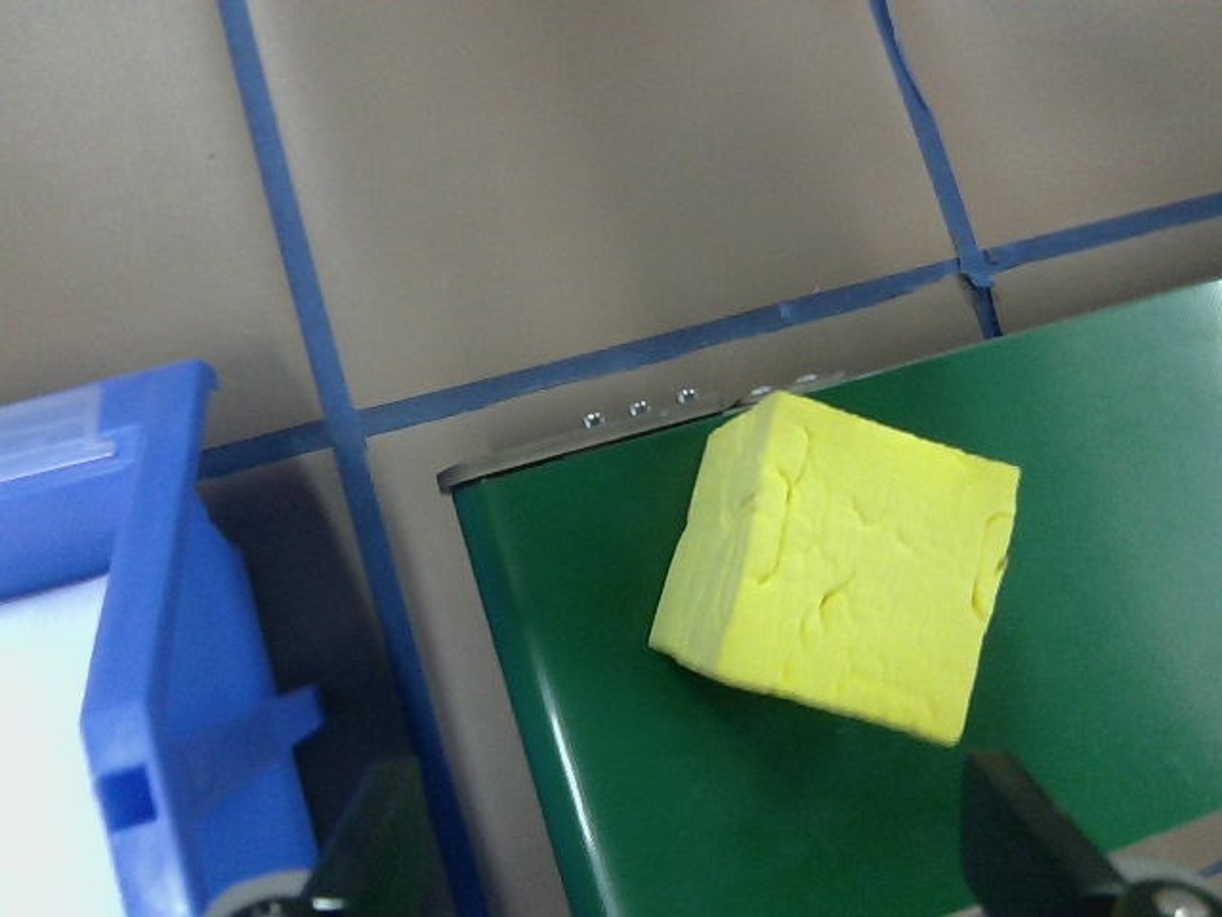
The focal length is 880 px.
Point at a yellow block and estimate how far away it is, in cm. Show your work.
Position in the image: (837, 568)
Endpoints: (689, 517), (991, 608)
Span in the image = sqrt((991 - 689)^2 + (608 - 517)^2) = 315 px
Real span ≈ 7.6 cm
Depth = focal length * real span / span in the image = 880 * 7.6 / 315 = 21.2 cm
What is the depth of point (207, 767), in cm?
18.8
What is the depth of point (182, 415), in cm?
23.6
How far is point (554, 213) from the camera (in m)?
0.322
